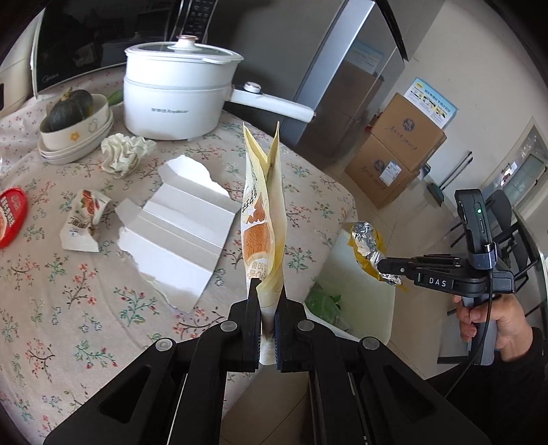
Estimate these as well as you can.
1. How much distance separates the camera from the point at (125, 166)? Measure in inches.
Depth: 9.6 in.
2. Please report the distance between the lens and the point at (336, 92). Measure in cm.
49.5 cm or so.
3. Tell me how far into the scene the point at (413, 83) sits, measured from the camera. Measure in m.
Depth: 0.680 m.
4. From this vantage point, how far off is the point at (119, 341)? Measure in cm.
The camera is 15.3 cm from the point at (119, 341).
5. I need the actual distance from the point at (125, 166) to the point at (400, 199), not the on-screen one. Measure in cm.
173.1 cm or so.
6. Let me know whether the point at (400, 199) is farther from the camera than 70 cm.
Yes
